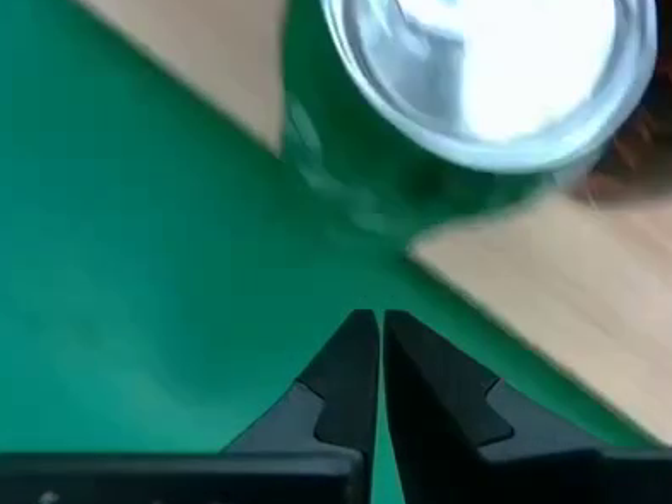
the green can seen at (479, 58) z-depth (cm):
8.2
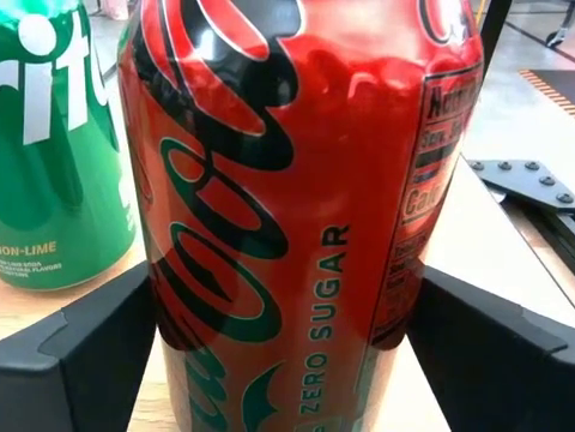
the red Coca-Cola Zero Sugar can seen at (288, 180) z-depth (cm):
5.6
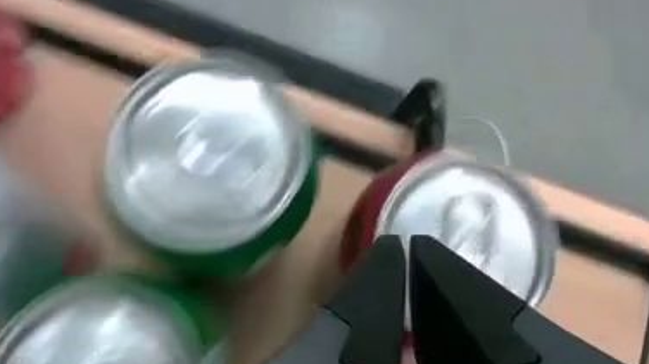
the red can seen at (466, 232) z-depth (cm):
15.6
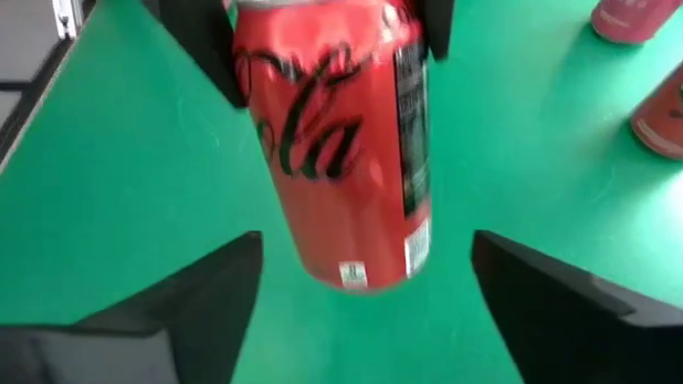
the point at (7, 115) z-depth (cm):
33.8
